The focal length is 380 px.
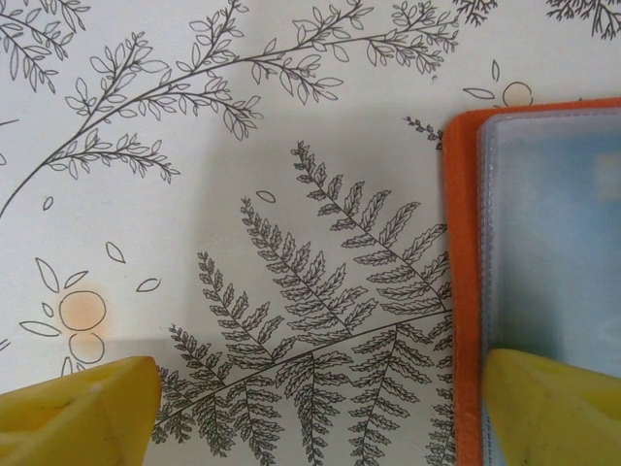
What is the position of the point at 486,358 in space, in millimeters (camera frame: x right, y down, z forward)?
(43, 31, 92)

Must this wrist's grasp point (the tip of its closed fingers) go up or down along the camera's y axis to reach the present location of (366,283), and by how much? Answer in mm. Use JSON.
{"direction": "up", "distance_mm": 21}

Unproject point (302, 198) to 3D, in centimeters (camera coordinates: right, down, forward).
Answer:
(-0.3, -0.9, 9.7)

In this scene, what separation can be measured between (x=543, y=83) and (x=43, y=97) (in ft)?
0.42

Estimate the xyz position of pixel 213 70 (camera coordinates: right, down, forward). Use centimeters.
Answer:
(-2.6, -4.2, 9.6)

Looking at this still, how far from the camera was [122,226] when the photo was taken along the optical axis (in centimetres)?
9.9

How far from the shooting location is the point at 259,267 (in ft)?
0.32

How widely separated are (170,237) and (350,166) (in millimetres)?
50

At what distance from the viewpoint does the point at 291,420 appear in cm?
10.0

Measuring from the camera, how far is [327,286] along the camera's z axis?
9.8cm

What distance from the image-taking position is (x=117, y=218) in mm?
99

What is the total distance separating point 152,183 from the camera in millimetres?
98

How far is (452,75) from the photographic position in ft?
0.31

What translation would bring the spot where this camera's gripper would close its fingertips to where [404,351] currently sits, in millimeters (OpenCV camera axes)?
(22, -4, 4)

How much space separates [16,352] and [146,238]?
0.05 meters

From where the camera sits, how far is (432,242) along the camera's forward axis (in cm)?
9.7

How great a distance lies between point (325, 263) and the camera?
0.10 m

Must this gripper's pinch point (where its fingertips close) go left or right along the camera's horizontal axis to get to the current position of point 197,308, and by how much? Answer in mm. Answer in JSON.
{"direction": "left", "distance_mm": 32}

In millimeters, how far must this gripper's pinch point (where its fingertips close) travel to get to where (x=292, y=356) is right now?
9

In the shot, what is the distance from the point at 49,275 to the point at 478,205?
4.45 inches

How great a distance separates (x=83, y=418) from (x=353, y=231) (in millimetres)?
68
